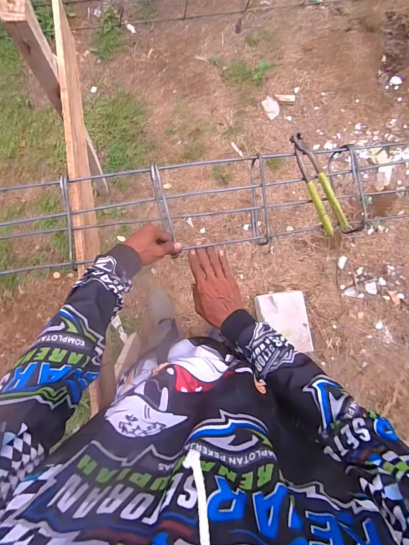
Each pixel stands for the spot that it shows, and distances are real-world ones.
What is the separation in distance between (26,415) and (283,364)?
1.099 feet

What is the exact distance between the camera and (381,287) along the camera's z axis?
149.4cm

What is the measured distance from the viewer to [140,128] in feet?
4.400

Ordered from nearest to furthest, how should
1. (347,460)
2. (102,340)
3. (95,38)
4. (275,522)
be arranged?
(275,522), (347,460), (102,340), (95,38)

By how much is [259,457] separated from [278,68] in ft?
5.323

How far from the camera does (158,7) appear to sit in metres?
1.296

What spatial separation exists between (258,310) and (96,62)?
1.409 m

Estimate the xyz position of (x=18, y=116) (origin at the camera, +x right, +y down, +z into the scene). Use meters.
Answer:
(-0.881, -0.743, 1.303)

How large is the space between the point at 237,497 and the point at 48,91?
707mm

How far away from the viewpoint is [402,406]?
1441 mm

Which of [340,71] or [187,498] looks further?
[340,71]

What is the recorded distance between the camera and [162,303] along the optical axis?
136.9 cm

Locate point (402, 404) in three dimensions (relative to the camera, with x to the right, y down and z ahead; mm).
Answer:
(878, 570, 1442)

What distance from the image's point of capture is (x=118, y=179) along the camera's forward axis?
1.339 m

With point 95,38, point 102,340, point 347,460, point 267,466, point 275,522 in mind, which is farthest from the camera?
point 95,38

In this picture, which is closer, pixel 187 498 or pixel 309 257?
pixel 187 498

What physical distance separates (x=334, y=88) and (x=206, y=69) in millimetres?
630

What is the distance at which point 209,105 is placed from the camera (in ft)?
4.447

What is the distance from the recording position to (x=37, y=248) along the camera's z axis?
4.385 feet

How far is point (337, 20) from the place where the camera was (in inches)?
53.25

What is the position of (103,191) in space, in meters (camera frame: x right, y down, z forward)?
(-0.445, -0.364, 1.265)

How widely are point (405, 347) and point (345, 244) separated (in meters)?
0.545

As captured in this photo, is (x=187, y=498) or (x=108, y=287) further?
(x=108, y=287)
